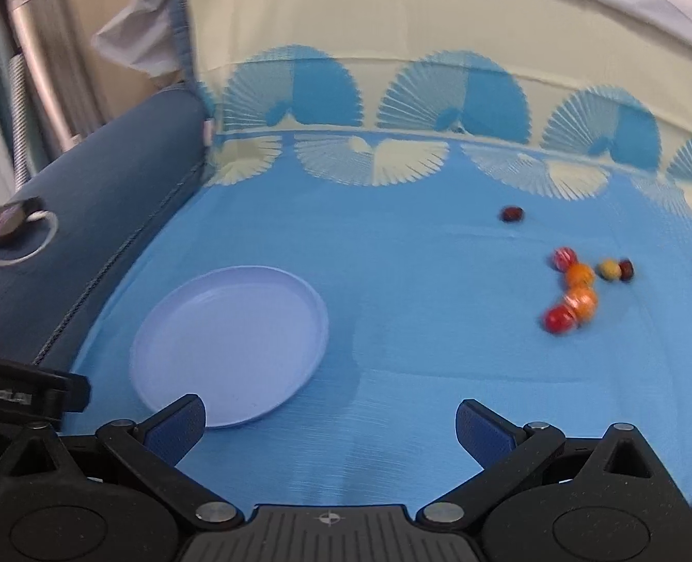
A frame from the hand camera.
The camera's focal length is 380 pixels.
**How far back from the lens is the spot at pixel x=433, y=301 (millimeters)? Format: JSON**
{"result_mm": 396}

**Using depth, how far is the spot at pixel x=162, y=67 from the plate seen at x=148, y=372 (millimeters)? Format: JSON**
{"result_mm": 665}

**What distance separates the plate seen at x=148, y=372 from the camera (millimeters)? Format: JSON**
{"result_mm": 339}

